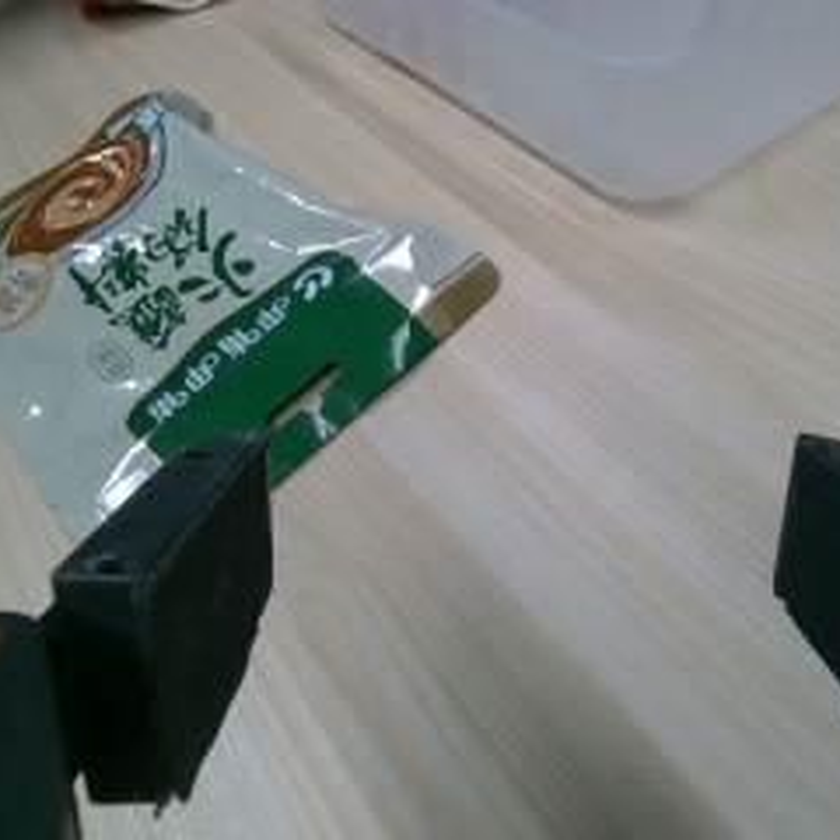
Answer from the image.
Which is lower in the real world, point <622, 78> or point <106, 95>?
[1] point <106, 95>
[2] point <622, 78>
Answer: 1
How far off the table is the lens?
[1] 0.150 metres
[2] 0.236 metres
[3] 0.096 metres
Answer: 1
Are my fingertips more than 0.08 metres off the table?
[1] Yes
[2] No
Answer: 2
